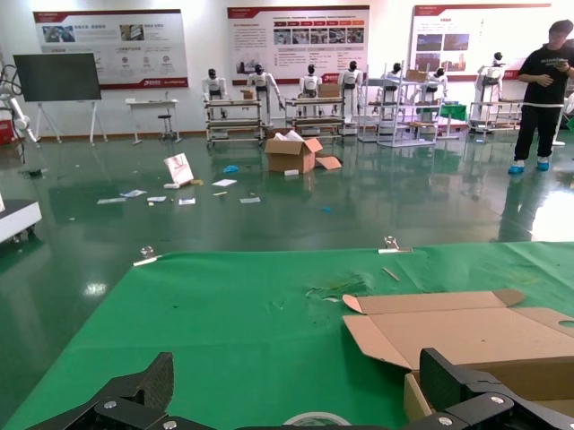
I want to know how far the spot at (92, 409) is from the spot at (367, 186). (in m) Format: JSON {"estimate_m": 3.74}
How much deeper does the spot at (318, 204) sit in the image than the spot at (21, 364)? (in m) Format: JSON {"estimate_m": 1.88}
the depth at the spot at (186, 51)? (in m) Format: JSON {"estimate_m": 5.48}
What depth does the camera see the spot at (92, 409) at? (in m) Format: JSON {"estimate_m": 0.10}
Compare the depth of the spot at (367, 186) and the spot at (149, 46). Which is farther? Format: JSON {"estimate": "spot at (149, 46)"}
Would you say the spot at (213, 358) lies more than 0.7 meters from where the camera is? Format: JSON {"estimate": false}
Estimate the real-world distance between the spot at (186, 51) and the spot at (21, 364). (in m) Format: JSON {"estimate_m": 5.17}
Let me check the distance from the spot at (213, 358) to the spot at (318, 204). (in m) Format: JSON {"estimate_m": 2.83}
